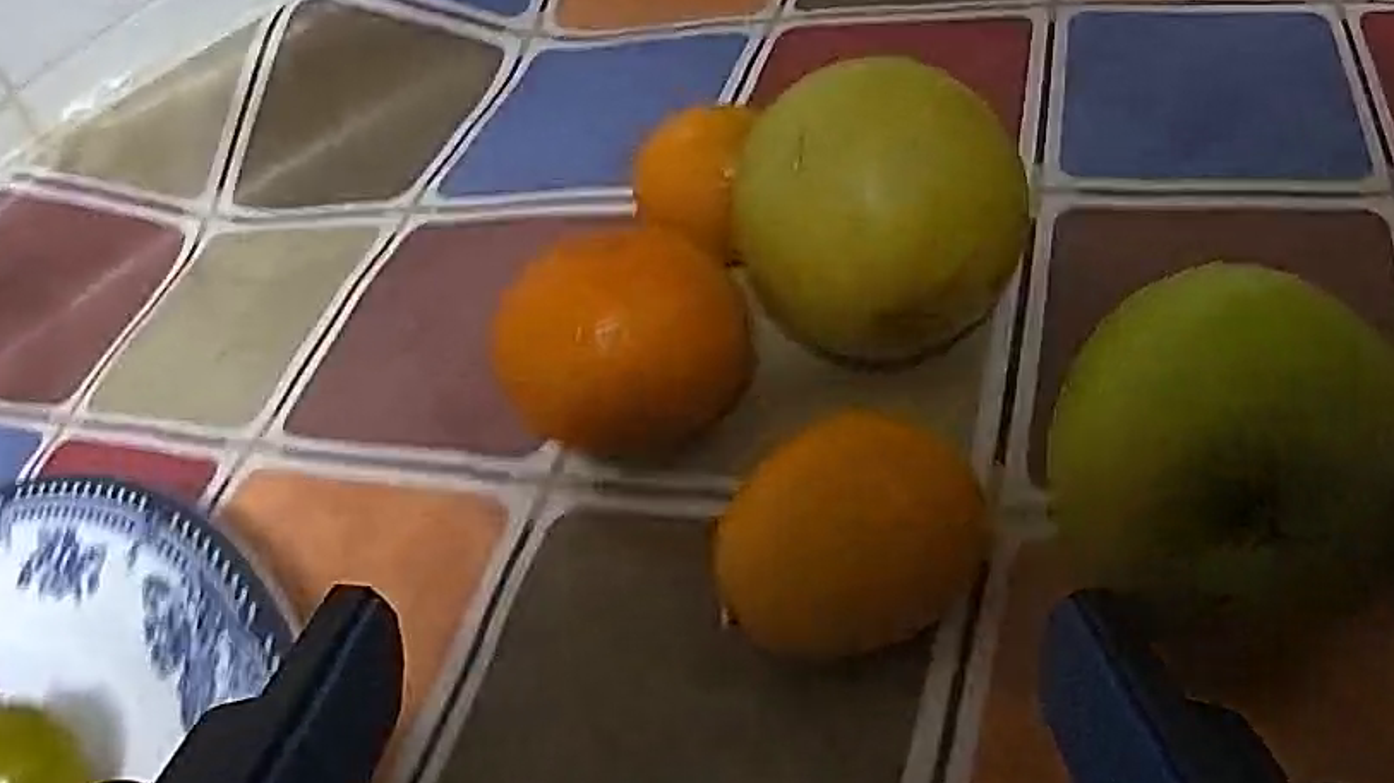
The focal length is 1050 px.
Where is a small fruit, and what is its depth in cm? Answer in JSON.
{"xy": [847, 542], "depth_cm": 13.2}
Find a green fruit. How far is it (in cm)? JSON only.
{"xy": [885, 209], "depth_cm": 15.8}
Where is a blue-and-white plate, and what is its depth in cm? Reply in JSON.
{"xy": [86, 597], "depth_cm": 18.0}
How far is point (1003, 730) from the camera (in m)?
0.130
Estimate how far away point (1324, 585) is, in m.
0.106
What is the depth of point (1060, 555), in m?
0.147
